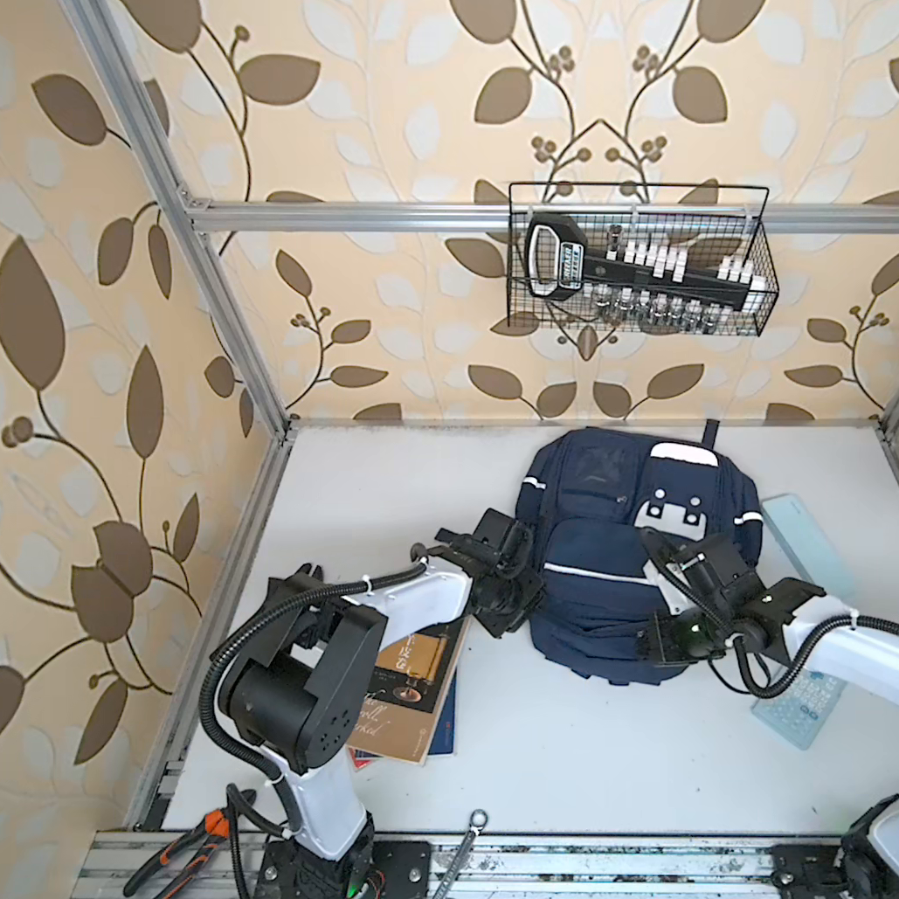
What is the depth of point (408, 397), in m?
1.22
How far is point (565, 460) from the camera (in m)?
1.10
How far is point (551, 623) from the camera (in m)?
0.88
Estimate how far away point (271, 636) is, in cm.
50.6
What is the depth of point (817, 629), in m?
0.58
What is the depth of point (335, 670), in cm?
48.7
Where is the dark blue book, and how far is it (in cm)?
(445, 729), 85.1 cm
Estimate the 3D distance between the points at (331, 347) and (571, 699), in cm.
72.7
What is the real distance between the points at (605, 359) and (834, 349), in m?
0.40
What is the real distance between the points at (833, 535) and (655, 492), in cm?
30.4
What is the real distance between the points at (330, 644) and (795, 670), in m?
0.40
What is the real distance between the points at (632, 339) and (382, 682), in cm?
69.3
